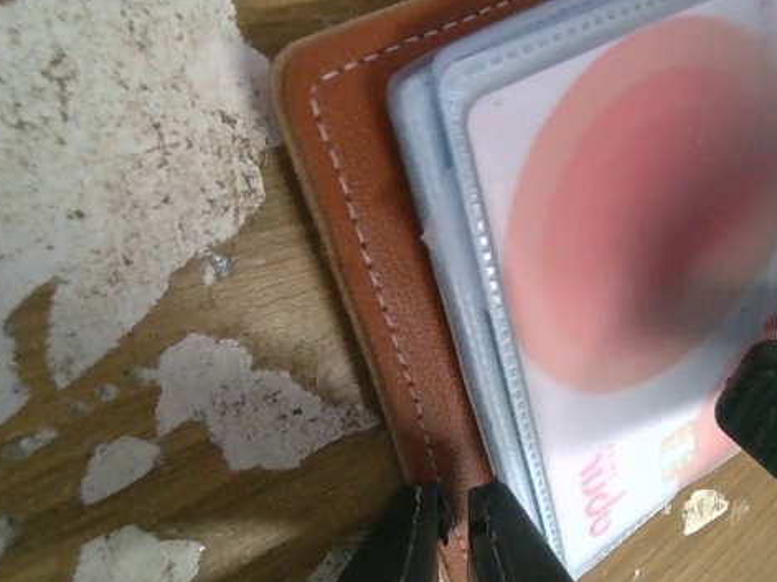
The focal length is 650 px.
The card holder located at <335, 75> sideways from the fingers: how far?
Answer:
1.2 centimetres left.
